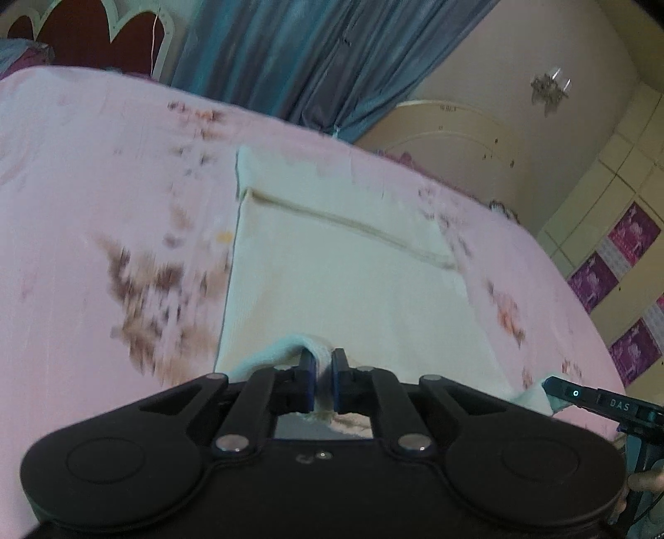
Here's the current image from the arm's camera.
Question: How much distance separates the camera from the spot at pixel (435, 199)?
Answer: Seen from the camera, the spot at pixel (435, 199) lies at a depth of 2.5 ft.

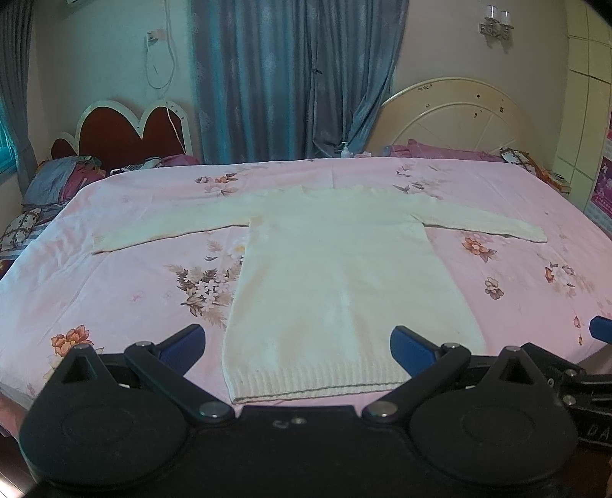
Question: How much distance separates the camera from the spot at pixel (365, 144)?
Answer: Seen from the camera, the spot at pixel (365, 144) lies at a depth of 6.1 ft.

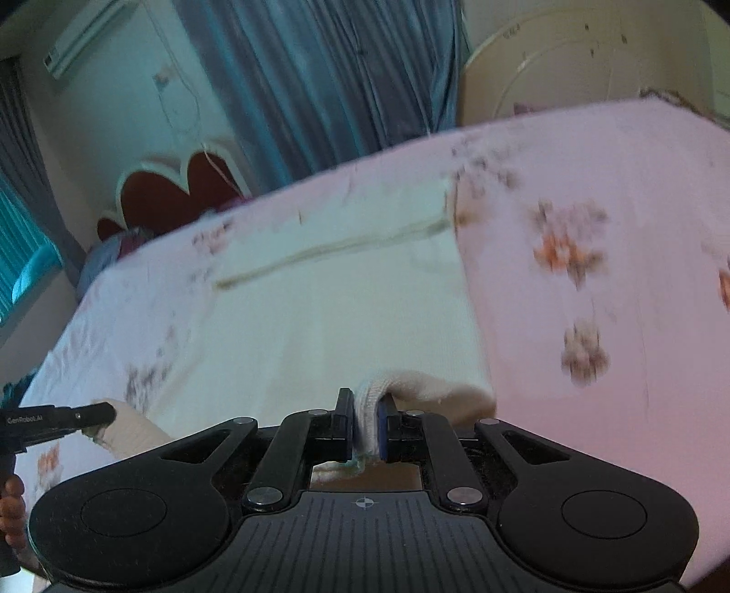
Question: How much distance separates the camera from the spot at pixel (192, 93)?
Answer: Seen from the camera, the spot at pixel (192, 93) lies at a depth of 5.0 ft.

